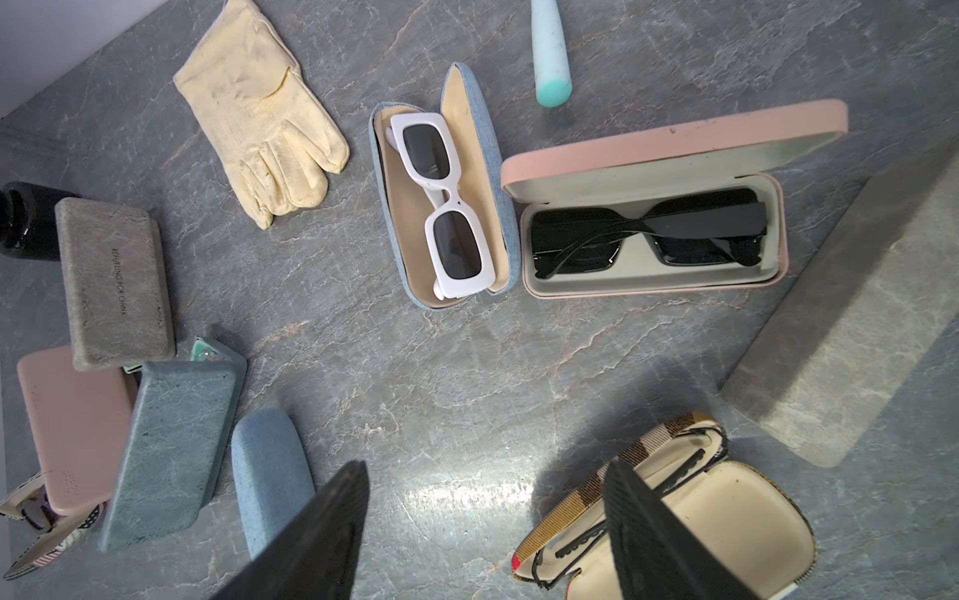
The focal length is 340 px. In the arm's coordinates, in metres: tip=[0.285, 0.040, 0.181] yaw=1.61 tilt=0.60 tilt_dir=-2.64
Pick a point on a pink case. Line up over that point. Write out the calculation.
Pink case: at (671, 159)
Where the gripper would land: (547, 377)
Gap right in the picture ≈ 0.071 m
Gap up in the picture ≈ 0.118 m
Picture right, in the arm's axes = (cos(yaw), sin(yaw)) = (cos(1.61), sin(1.61)) = (-0.039, 0.999)
Picture up, in the arm's axes = (-sin(yaw), cos(yaw)) = (-0.999, -0.039)
Move = gap right × picture right + gap up × picture up = 0.071 × (-0.039, 0.999) + 0.118 × (-0.999, -0.039) = (-0.121, 0.066) m
Target = tip + move = (0.285, 0.040) + (-0.121, 0.066) = (0.164, 0.106) m
Length of the move = √((-0.121)² + 0.066²) = 0.138 m
Lined up before moving (within 0.02 m)? 0.138 ≥ 0.02, so no
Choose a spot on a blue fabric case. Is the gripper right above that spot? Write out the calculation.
Blue fabric case: at (477, 105)
Where the gripper would land: (547, 377)
Gap right in the picture ≈ -0.041 m
Gap up in the picture ≈ 0.180 m
Picture right, in the arm's axes = (cos(yaw), sin(yaw)) = (cos(1.61), sin(1.61)) = (-0.039, 0.999)
Picture up, in the arm's axes = (-sin(yaw), cos(yaw)) = (-0.999, -0.039)
Move = gap right × picture right + gap up × picture up = -0.041 × (-0.039, 0.999) + 0.180 × (-0.999, -0.039) = (-0.178, -0.048) m
Target = tip + move = (0.285, 0.040) + (-0.178, -0.048) = (0.107, -0.008) m
Length of the move = √((-0.178)² + (-0.048)²) = 0.184 m
Lined up (within 0.02 m)? 0.184 ≥ 0.02, so no
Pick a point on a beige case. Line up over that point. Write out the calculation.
Beige case: at (734, 509)
Where the gripper would land: (547, 377)
Gap right in the picture ≈ 0.116 m
Gap up in the picture ≈ -0.068 m
Picture right, in the arm's axes = (cos(yaw), sin(yaw)) = (cos(1.61), sin(1.61)) = (-0.039, 0.999)
Picture up, in the arm's axes = (-sin(yaw), cos(yaw)) = (-0.999, -0.039)
Move = gap right × picture right + gap up × picture up = 0.116 × (-0.039, 0.999) + (-0.068) × (-0.999, -0.039) = (0.063, 0.119) m
Target = tip + move = (0.285, 0.040) + (0.063, 0.119) = (0.348, 0.159) m
Length of the move = √(0.063² + 0.119²) = 0.135 m
Lined up before moving (within 0.02 m)? 0.135 ≥ 0.02, so no
